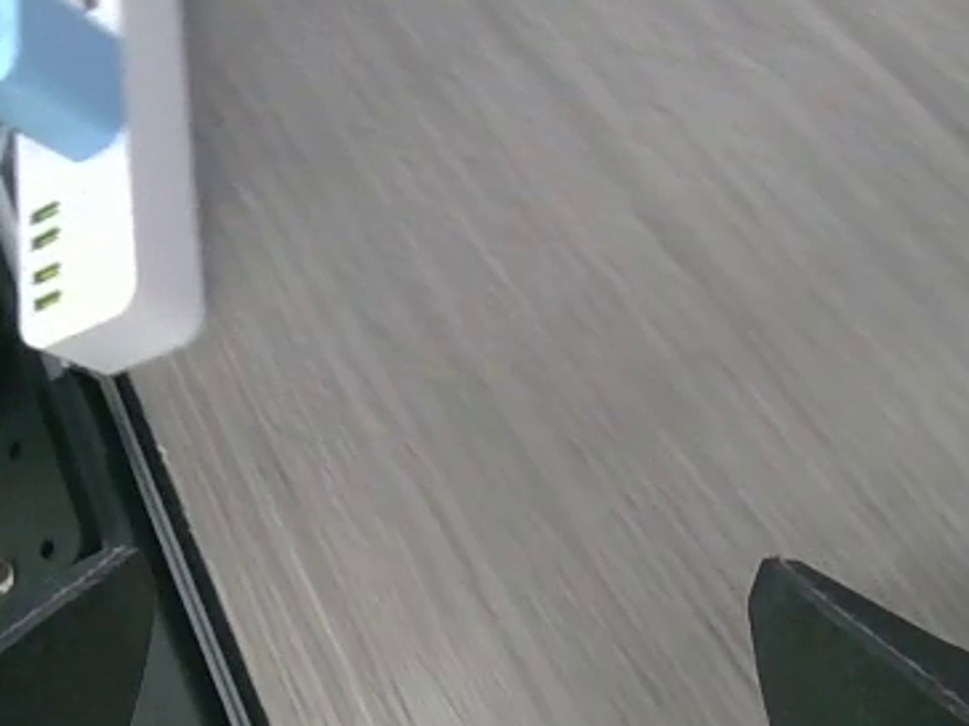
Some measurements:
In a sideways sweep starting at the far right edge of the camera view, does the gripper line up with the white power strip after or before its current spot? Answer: after
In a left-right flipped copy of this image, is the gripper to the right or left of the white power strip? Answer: left
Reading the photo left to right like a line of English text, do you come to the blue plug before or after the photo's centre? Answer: before
